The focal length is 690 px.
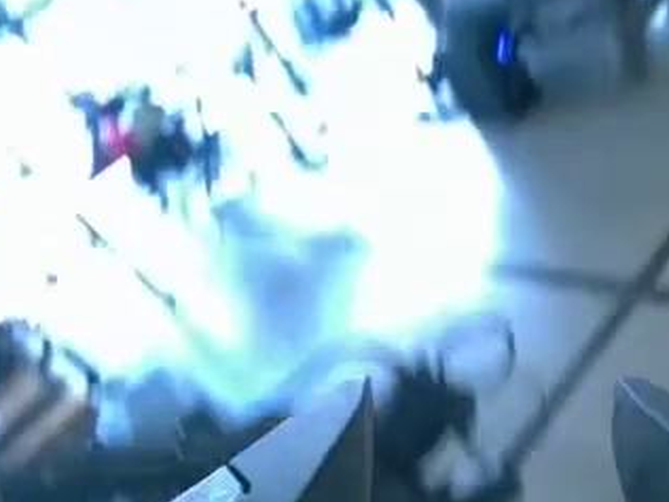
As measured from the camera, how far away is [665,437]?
79mm

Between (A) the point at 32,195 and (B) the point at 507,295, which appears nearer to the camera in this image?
(B) the point at 507,295

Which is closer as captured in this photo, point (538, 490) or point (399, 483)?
point (399, 483)

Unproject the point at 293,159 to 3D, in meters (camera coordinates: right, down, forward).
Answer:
(-0.270, -0.645, 5.080)

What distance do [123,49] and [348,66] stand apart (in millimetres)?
1487

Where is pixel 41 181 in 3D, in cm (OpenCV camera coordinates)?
(-180.8, -43.0, 468.6)

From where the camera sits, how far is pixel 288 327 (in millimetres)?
3229

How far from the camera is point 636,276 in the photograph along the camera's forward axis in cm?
217.1

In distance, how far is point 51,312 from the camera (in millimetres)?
4688

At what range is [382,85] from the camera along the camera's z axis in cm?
489.8

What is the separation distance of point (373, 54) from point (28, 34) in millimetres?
2145

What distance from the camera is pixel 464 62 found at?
3716 millimetres

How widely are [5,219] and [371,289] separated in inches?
105.34

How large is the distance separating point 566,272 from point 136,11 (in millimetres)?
3507

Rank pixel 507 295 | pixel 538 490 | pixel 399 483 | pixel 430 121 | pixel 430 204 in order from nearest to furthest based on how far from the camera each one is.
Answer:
pixel 399 483
pixel 538 490
pixel 507 295
pixel 430 204
pixel 430 121

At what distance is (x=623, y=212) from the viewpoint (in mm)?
2487

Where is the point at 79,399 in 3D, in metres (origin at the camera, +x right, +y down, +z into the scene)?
(-0.633, 0.377, 1.837)

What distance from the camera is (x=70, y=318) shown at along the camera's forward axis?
4.725 metres

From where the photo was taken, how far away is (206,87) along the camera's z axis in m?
4.938

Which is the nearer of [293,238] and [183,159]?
[293,238]

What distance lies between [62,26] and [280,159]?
156.7 centimetres

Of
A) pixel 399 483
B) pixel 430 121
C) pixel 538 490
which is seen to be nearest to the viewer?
pixel 399 483

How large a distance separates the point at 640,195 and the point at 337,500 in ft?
8.873
